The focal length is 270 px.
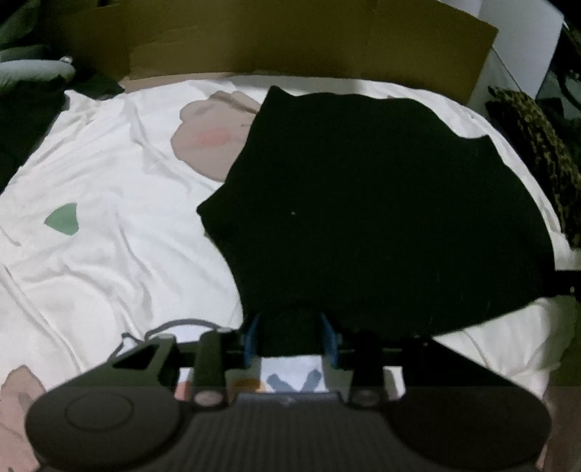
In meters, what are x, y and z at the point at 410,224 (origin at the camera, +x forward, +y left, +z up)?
(0.189, -0.093, 0.024)

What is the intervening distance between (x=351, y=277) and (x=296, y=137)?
142mm

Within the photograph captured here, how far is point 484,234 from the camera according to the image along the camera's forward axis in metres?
0.192

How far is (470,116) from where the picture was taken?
361mm

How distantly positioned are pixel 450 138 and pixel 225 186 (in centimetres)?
25.9

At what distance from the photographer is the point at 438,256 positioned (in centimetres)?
17.6

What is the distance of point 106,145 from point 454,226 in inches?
14.89

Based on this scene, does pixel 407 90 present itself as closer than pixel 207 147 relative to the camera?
No

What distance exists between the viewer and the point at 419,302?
158mm

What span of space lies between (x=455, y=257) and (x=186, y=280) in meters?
0.195

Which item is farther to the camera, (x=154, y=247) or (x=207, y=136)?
(x=207, y=136)

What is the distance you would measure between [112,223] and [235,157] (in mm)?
128

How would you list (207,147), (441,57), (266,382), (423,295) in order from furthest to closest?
(441,57) → (207,147) → (423,295) → (266,382)

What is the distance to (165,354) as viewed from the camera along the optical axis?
7.8cm

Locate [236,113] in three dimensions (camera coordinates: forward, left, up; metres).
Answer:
(0.283, 0.061, 0.170)

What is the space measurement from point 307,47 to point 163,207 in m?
0.399

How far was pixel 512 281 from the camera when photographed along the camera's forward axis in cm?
17.0

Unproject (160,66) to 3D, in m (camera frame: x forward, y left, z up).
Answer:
(0.413, 0.268, 0.400)

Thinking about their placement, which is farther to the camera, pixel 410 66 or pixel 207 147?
pixel 410 66

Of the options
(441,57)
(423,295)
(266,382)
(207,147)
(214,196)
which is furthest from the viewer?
(441,57)

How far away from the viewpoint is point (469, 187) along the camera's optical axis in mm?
221

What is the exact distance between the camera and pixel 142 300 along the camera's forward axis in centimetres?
15.9

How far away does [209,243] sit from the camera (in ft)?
0.612
